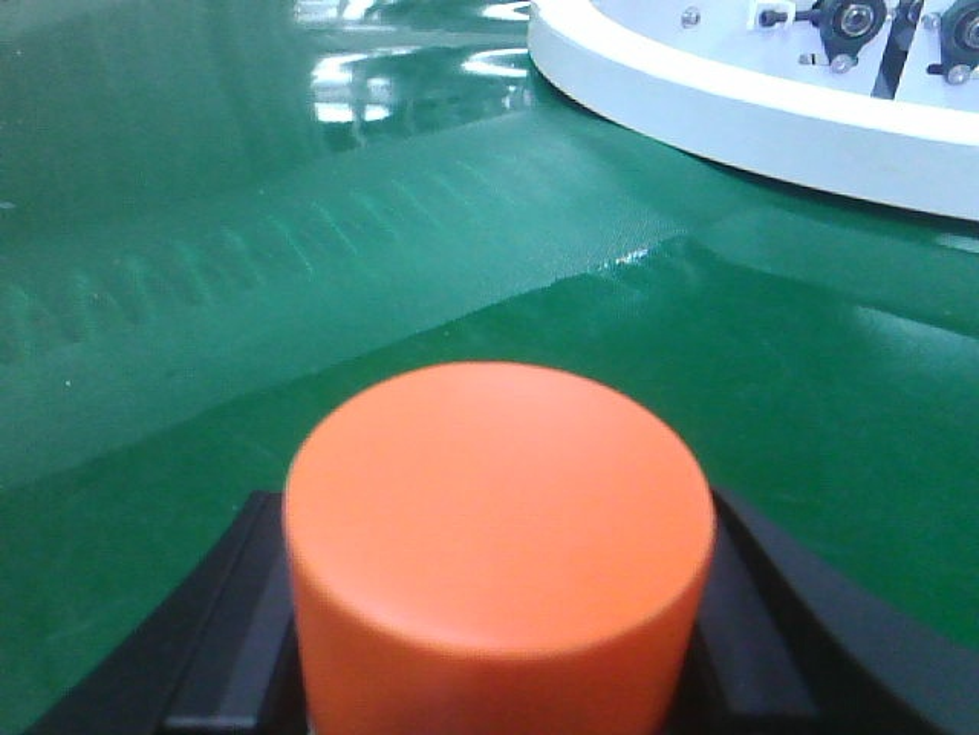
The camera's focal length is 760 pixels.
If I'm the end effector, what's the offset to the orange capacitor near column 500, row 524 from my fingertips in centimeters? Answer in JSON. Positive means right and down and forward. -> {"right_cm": 0.0, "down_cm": -2.9, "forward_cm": -4.0}
